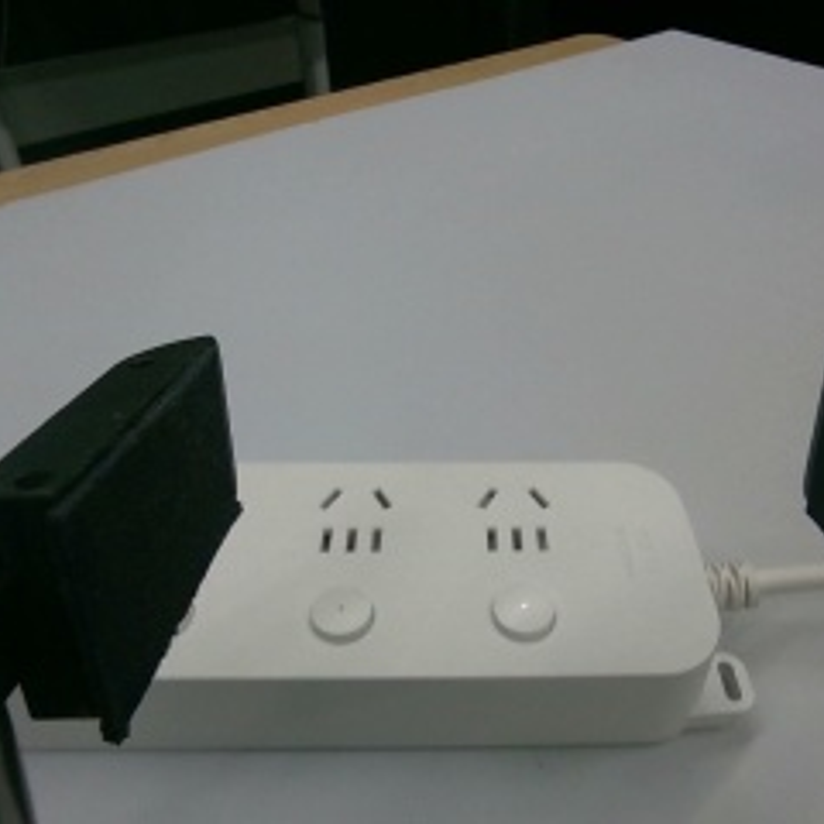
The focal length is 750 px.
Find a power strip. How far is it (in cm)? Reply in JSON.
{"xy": [448, 605], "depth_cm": 17.6}
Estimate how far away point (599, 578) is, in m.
0.183
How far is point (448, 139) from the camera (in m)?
0.509
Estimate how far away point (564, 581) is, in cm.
18.2
